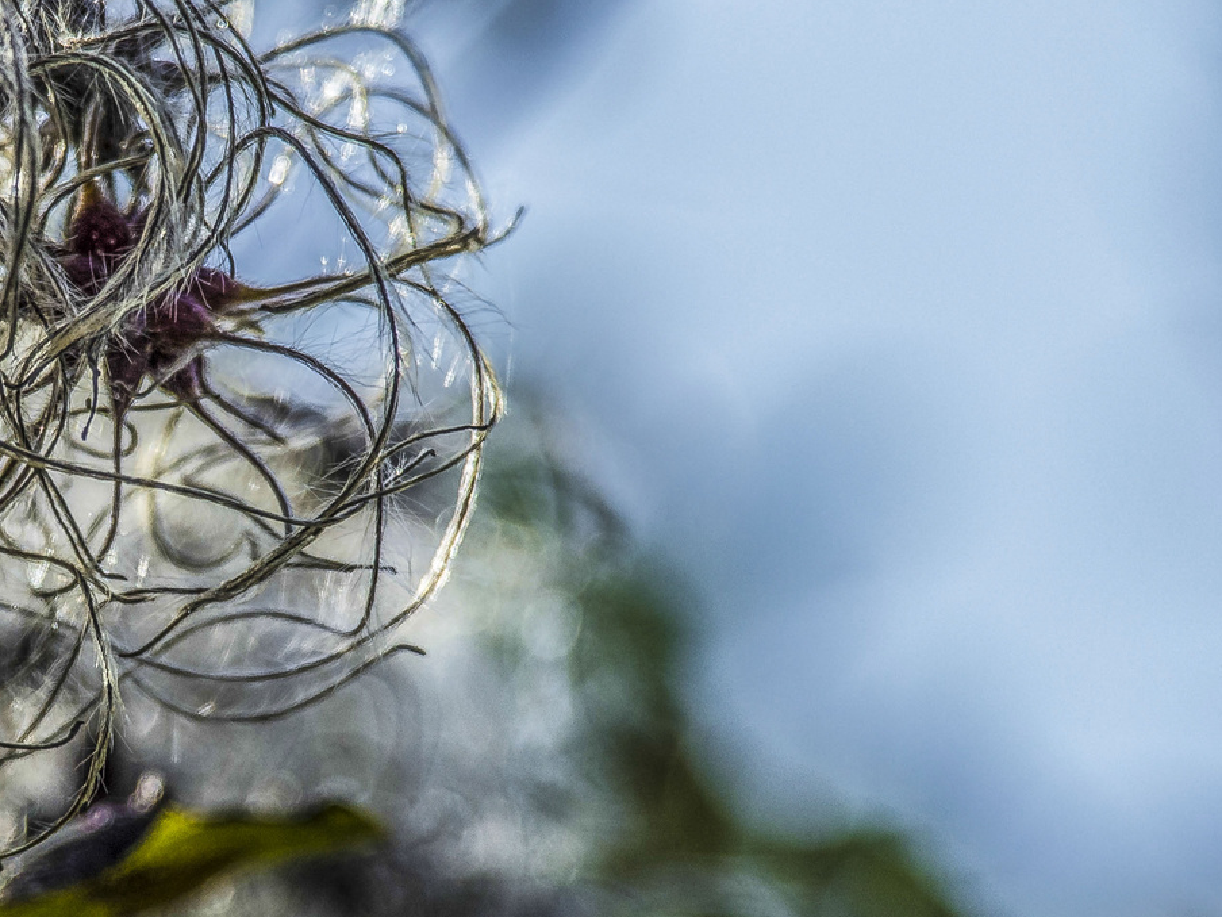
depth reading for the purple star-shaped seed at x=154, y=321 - 10 centimeters
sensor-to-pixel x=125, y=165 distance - 10 centimeters
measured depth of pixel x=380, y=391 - 11 centimeters
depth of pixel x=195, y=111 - 10 centimeters
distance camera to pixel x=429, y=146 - 11 centimeters
